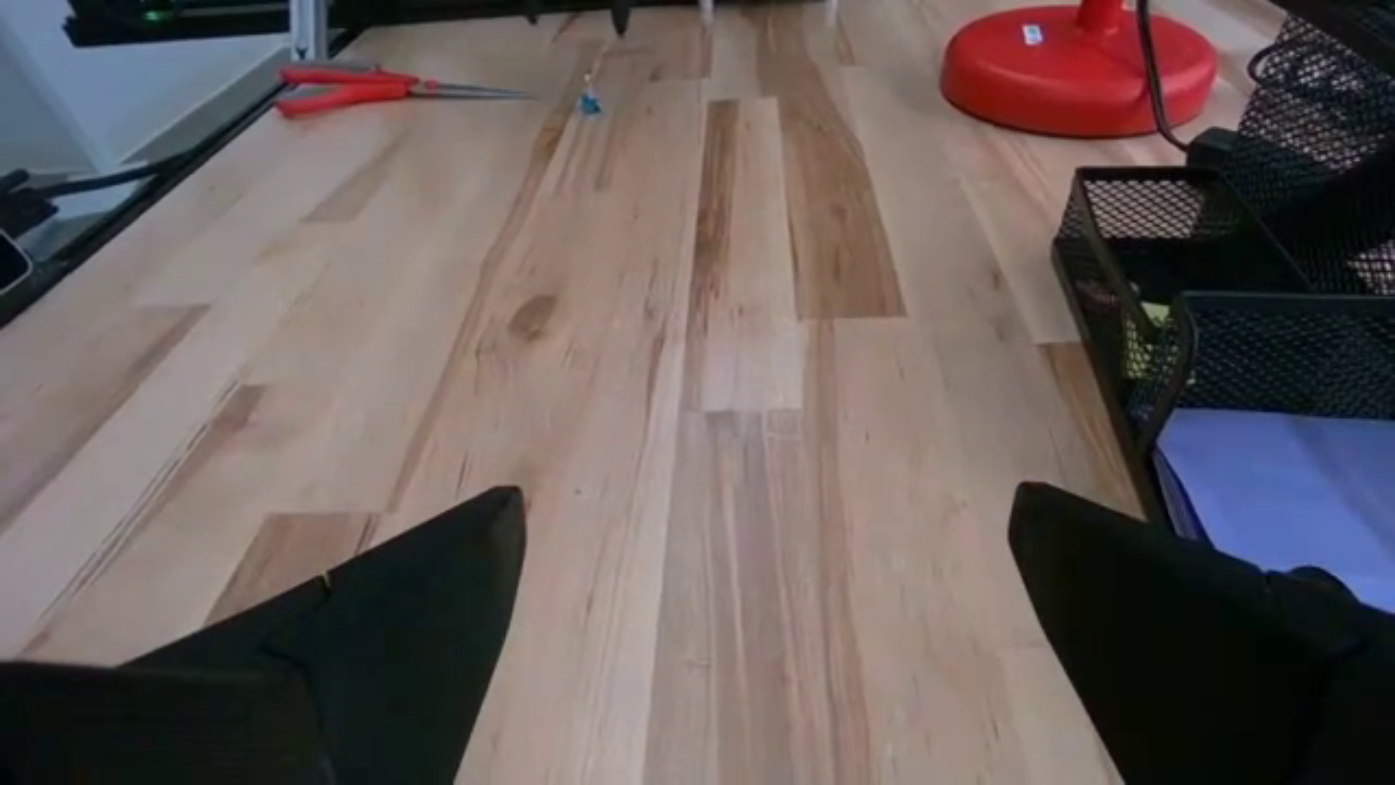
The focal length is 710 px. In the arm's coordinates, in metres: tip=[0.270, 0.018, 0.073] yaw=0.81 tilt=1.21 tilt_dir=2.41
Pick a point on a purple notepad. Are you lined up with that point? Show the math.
Purple notepad: at (1287, 491)
Spot straight below the gripper: (781, 750)
Offset right in the image ~ 0.141 m
Offset up in the image ~ 0.057 m
Image right, in the arm's axes = (cos(yaw), sin(yaw)) = (cos(0.81), sin(0.81)) = (0.689, 0.724)
Image up, in the arm's axes = (-sin(yaw), cos(yaw)) = (-0.724, 0.689)
Move = offset right * image right + offset up * image up = 0.141 * (0.689, 0.724) + 0.057 * (-0.724, 0.689) = (0.056, 0.141) m
Target = tip + move = (0.270, 0.018) + (0.056, 0.141) = (0.326, 0.159) m
Length of the move = sqrt(0.056**2 + 0.141**2) = 0.152 m
Lined up (within 0.02 m)? 0.152 >= 0.02, so no
